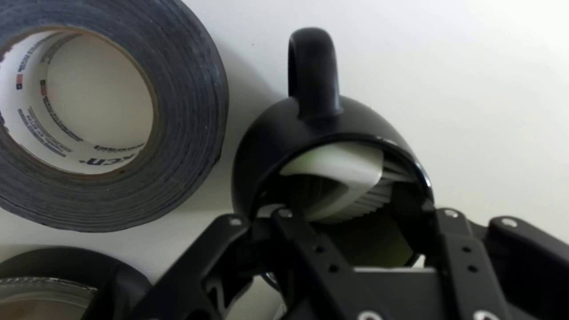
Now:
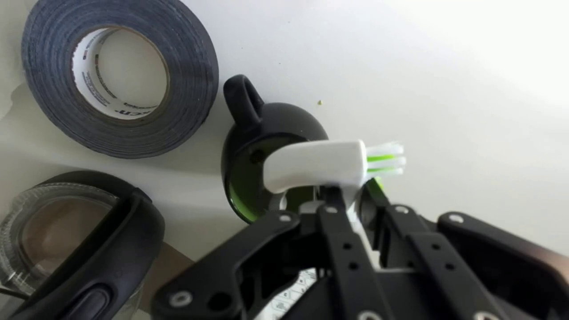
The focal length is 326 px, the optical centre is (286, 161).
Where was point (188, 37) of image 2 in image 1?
[179, 30]
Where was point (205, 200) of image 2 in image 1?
hidden
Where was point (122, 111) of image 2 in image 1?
[91, 160]
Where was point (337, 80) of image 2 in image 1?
[397, 72]
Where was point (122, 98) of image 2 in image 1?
[92, 138]
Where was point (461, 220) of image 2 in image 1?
on the gripper
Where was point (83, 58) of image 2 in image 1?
[17, 87]
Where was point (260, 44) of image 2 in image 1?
[283, 34]
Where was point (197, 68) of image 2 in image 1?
[199, 79]
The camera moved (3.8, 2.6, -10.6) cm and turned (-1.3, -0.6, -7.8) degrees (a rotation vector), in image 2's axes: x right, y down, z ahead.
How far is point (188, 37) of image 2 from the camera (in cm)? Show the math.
Same point in image 1: (179, 30)
Lens distortion: small
Corrected for the turn = (179, 30) rotated by (1.3, 0.6, 7.8) degrees = (201, 9)
Shift in y = 9 - 37 = -28 px
Pixels from centre = 9 - 161 = -152 px
Depth = (focal length × move down - pixels from centre × move ahead) / shift = (326 × 2.6 - (-152) × (-10.6)) / (-28) = (847.6 - 1611.2) / (-28) = -763.6 / (-28) = 27.3 cm
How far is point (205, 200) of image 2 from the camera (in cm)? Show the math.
Same point in image 1: hidden, so can't triangulate
Estimated depth ≈ 38.7 cm
